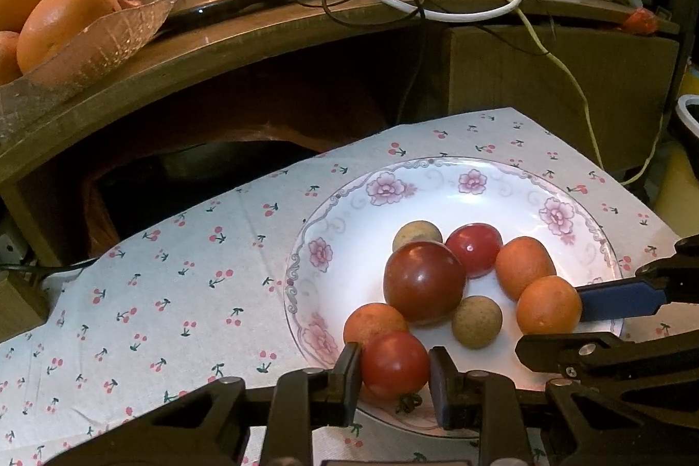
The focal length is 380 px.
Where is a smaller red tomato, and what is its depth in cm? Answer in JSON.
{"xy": [473, 243], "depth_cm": 20.4}
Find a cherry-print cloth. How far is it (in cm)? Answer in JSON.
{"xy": [182, 308], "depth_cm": 22.3}
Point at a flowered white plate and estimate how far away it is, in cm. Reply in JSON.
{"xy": [339, 254], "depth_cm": 22.6}
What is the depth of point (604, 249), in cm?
19.5
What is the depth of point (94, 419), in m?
0.167
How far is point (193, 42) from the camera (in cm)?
21.8
